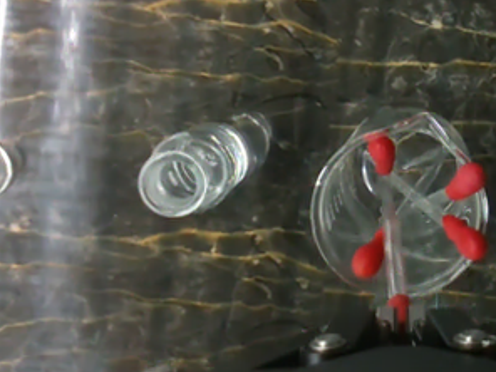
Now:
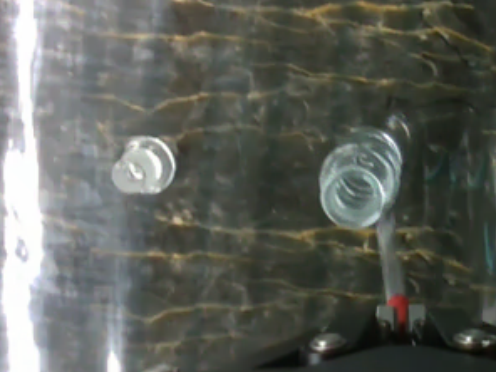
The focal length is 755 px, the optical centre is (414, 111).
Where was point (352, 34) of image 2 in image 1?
[194, 28]
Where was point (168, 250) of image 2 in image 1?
[6, 260]
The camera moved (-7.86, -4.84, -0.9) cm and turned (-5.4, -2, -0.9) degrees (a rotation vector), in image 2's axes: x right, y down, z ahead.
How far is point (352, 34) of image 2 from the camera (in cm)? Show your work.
Match in image 1: (194, 28)
Lens distortion: small
Without the rotation = (194, 28) rotated by (5.4, 2, 0.9) degrees = (221, -47)
Parallax in x = 221 - 352 = -131 px
Pixels from centre = 221 - 414 = -193 px
Depth = (focal length · move right - pixels from centre · move ahead) / parallax = (755 · (-7.86) - (-193) · (-0.9)) / (-131) = (-5934.3 - 173.7) / (-131) = -6108 / (-131) = 46.6 cm
